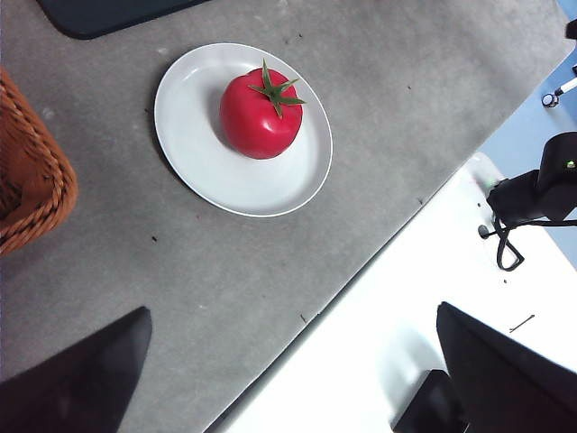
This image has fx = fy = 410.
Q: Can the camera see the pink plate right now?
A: nope
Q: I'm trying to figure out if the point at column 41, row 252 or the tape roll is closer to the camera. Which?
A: no tape roll in view
Q: Give the pixel coordinates of any table.
A: column 387, row 118
Q: Where in the image can you see a white plate?
A: column 202, row 162
Q: Locate a wicker basket and estimate the distance from the camera (cm).
A: column 28, row 171, 29 centimetres
